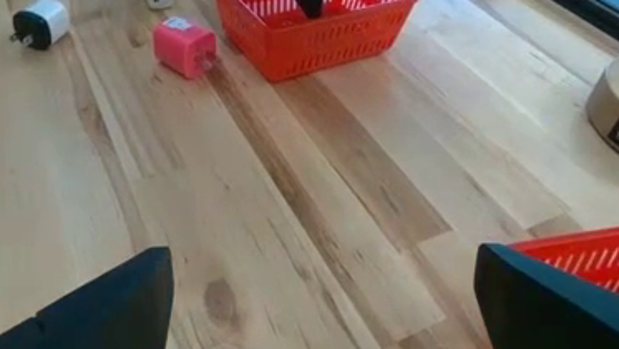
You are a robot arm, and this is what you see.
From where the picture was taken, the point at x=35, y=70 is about 415 mm away.
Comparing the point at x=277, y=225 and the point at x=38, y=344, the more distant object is the point at x=277, y=225.
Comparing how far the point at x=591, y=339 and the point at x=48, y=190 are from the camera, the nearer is the point at x=591, y=339.
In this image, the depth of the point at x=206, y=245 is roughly 314 mm.
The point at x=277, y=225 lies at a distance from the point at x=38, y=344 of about 269 mm.
